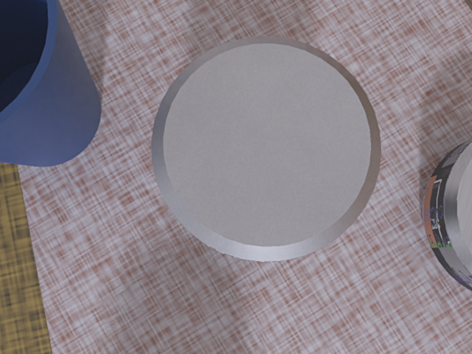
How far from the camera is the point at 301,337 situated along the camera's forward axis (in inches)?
9.94

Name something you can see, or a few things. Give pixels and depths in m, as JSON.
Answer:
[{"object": "can", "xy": [265, 148], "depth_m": 0.142}]

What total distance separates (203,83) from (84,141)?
0.129m

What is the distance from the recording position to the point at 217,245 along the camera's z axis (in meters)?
0.141

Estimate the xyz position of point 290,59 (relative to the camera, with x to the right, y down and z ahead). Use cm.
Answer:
(1.6, -3.4, 14.6)

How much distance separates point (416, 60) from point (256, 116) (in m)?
0.165

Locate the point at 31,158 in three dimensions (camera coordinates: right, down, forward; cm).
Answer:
(-8.9, -0.8, 22.2)

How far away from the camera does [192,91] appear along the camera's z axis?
14.5cm

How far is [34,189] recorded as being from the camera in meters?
0.263

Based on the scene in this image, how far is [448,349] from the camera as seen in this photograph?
252 millimetres

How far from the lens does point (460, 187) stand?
228mm

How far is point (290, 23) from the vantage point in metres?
0.277

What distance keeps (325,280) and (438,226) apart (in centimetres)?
6.0

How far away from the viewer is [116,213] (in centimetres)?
26.1

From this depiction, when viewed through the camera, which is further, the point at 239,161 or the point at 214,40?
the point at 214,40

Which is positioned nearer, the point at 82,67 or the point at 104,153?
the point at 82,67

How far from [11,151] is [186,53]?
4.46 inches

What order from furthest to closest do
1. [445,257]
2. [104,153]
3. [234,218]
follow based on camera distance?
1. [104,153]
2. [445,257]
3. [234,218]
